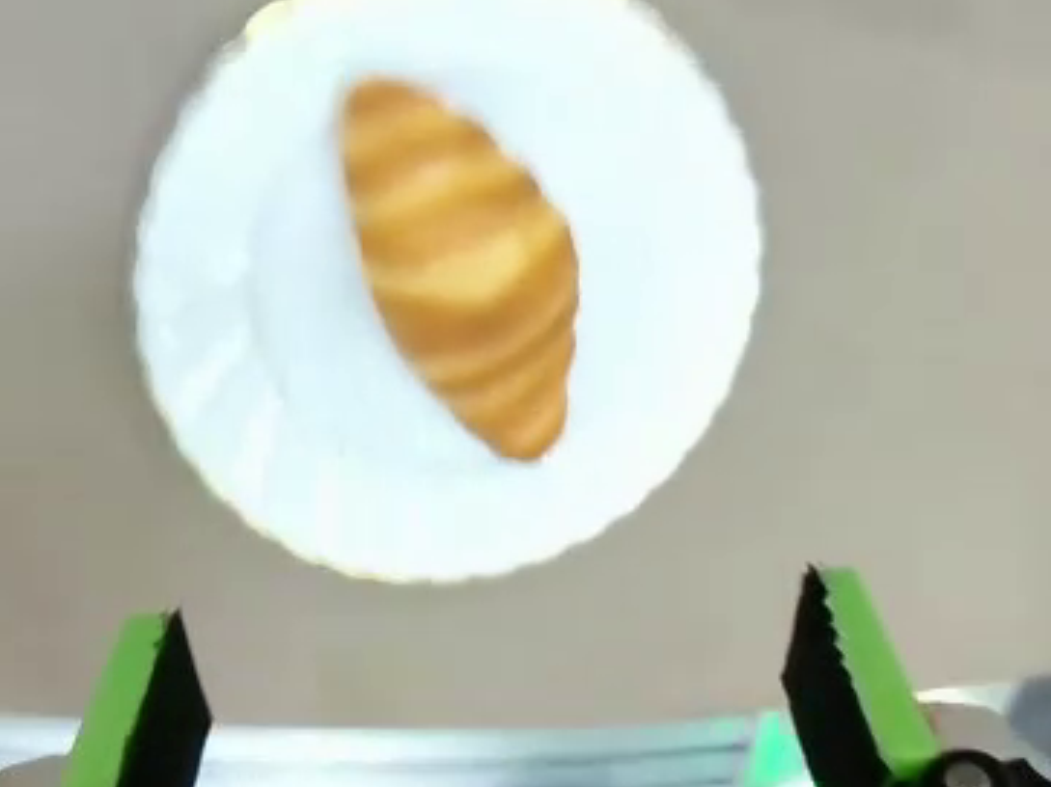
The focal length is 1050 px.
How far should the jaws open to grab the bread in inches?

2.5

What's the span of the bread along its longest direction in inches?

5.4

